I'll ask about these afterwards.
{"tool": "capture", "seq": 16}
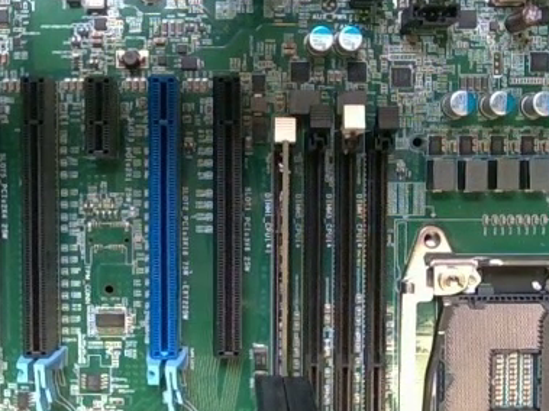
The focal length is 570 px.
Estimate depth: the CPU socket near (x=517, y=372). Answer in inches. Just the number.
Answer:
7.8
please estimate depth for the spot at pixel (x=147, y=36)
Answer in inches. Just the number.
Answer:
7.3
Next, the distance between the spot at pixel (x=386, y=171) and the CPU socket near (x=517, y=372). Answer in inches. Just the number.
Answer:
3.2
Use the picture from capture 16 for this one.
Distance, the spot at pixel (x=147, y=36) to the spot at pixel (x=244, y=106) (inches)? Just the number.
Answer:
1.6
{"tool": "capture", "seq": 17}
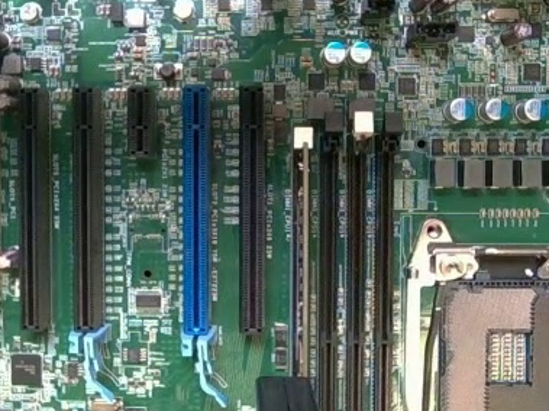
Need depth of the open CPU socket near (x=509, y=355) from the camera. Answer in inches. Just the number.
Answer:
8.7
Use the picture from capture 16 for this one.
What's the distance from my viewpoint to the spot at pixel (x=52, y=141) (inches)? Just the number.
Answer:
7.2
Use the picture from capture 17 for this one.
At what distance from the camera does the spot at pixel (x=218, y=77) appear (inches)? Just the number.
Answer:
8.3
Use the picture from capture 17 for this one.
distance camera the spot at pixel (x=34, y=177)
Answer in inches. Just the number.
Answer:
8.1
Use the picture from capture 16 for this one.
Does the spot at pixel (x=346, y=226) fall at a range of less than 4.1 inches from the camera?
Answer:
Nope
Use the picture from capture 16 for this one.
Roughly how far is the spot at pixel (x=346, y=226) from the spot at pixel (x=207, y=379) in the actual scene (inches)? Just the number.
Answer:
2.7
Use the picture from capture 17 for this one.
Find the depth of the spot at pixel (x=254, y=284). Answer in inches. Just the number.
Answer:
8.4
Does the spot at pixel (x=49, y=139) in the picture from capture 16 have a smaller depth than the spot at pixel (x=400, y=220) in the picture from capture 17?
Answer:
Yep
